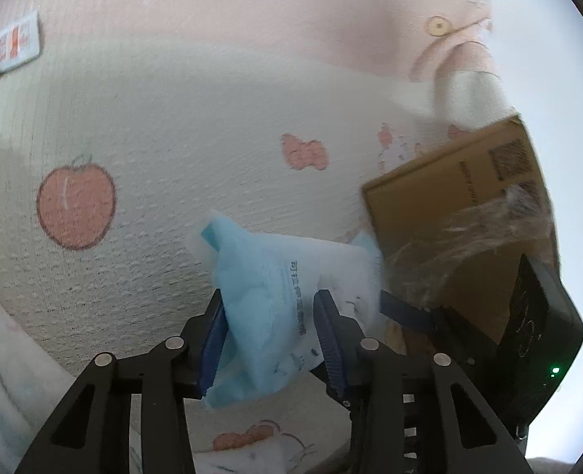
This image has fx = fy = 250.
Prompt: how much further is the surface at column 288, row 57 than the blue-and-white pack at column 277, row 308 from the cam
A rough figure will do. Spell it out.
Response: five inches

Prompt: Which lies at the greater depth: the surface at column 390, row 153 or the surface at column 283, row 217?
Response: the surface at column 390, row 153

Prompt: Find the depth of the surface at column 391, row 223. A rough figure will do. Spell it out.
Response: ten inches

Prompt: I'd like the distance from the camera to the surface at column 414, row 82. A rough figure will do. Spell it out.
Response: seventeen inches

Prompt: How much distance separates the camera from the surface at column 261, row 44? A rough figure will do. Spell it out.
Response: nine inches

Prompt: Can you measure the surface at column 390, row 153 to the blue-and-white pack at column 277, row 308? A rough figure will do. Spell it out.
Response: thirteen inches

